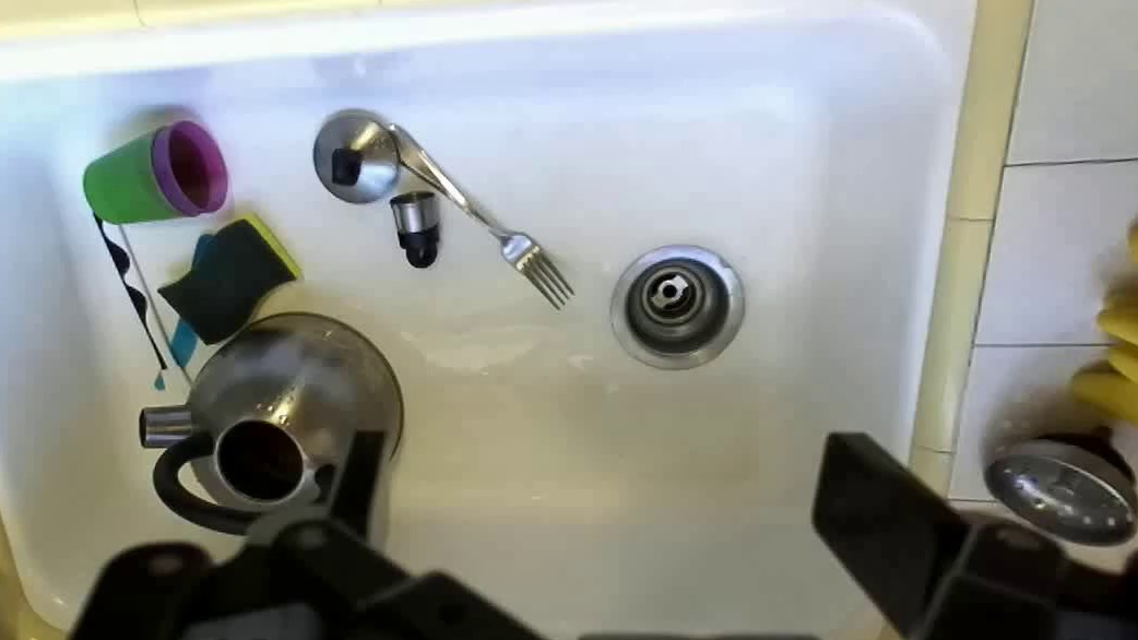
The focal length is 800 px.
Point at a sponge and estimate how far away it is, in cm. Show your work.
Position in the image: (230, 276)
Edge pixels: (195, 247), (254, 311)
Apparent size = √((254 − 195)² + (311 − 247)²) = 87 px
Actual size ≈ 7.6 cm
Distance = focal length × actual size / apparent size = 800 × 7.6 / 87 = 69.9 cm
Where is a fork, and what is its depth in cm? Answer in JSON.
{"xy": [510, 240], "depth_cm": 68.8}
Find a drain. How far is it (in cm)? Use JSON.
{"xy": [677, 306], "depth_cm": 69.5}
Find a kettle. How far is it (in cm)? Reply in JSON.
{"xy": [315, 364], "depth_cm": 69.0}
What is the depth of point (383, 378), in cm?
74.3
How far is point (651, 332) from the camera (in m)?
0.708
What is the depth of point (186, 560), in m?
0.107
